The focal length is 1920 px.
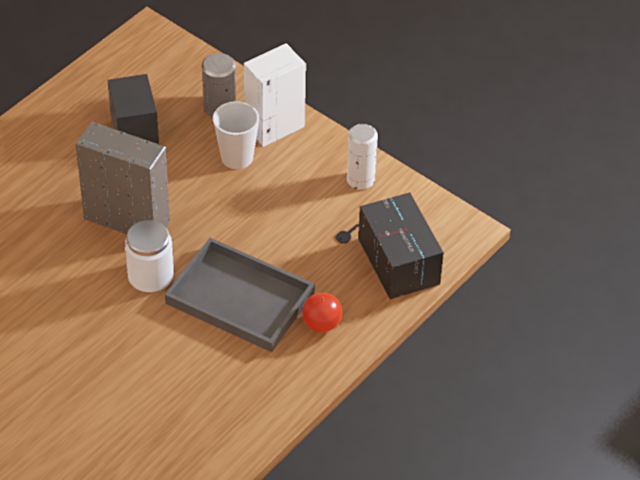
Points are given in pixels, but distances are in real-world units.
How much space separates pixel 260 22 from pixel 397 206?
74.72 inches

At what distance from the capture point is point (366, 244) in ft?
11.736

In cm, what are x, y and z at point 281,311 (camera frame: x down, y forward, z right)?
(13.0, 350.3, -7.0)

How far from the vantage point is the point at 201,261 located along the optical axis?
11.723 ft

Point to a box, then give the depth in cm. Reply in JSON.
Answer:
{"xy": [276, 93], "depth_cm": 368.5}

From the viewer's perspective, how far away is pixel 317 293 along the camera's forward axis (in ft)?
11.367

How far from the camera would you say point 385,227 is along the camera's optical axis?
351.8cm

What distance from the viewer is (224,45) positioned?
5.283 metres

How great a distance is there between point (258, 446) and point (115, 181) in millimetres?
571

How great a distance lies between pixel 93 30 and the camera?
5.311 metres

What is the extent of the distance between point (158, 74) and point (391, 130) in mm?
1295

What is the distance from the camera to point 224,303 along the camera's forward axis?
351.2 cm

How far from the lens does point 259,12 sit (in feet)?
17.622

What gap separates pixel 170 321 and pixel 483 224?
63.0cm

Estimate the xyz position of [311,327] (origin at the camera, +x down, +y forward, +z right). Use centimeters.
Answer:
(15.7, 344.9, -1.5)

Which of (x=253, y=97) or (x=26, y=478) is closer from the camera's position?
(x=26, y=478)

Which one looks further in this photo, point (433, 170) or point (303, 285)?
point (433, 170)

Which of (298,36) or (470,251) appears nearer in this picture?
(470,251)
